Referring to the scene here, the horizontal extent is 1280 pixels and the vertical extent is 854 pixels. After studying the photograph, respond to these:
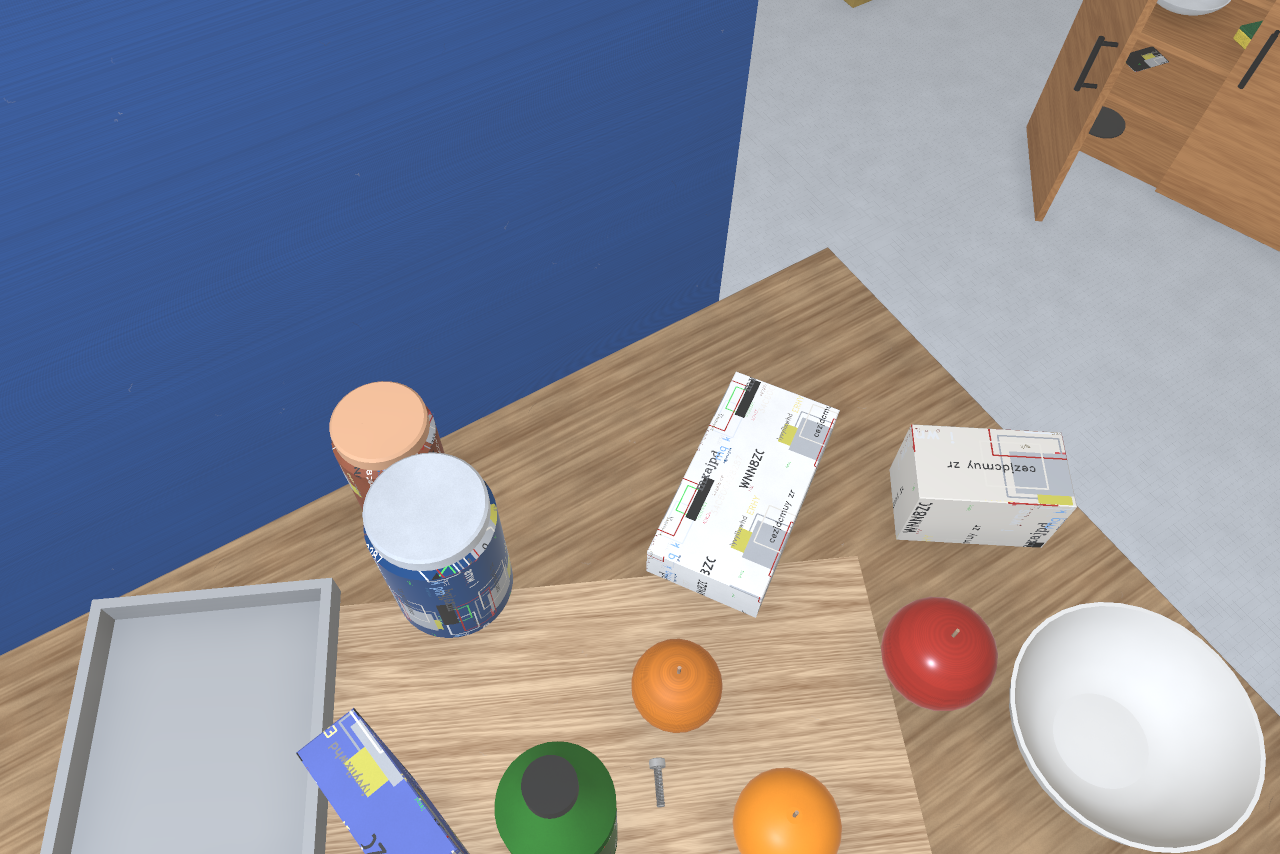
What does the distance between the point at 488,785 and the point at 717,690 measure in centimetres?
17.3

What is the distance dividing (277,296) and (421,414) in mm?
229

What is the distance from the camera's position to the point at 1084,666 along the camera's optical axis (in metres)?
0.709

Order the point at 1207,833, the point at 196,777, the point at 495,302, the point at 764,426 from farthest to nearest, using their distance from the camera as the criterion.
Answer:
the point at 495,302, the point at 764,426, the point at 196,777, the point at 1207,833

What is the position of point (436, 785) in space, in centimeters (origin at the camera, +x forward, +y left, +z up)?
(66.9, 14.2, -25.0)

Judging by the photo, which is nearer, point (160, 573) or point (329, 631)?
point (329, 631)

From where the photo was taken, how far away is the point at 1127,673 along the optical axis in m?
0.705

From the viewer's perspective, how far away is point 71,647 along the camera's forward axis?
0.717 m

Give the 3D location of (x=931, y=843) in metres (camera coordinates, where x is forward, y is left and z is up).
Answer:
(0.654, -0.199, -0.284)

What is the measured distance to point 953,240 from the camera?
1.883m

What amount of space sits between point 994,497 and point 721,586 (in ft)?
0.700

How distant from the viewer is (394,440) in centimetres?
67.8

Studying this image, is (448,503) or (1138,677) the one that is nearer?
(448,503)

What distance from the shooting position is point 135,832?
64.7cm

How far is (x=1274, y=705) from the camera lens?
1406 mm

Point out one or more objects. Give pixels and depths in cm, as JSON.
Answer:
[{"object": "bolt", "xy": [658, 779], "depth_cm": 66.5}, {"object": "bowl", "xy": [1136, 728], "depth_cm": 69.3}]

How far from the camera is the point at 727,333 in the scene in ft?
2.894

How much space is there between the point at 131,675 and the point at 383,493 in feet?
0.835
